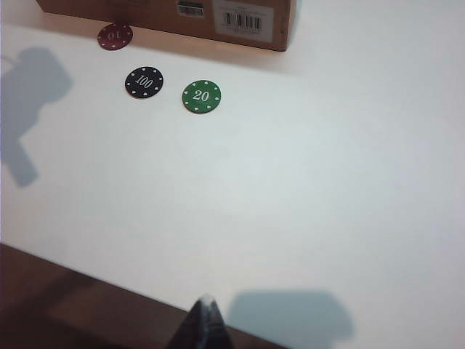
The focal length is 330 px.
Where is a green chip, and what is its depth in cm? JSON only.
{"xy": [202, 94], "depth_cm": 32.6}
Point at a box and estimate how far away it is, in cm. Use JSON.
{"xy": [257, 23], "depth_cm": 32.2}
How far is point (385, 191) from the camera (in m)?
0.274
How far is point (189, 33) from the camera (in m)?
0.357
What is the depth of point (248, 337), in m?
0.234
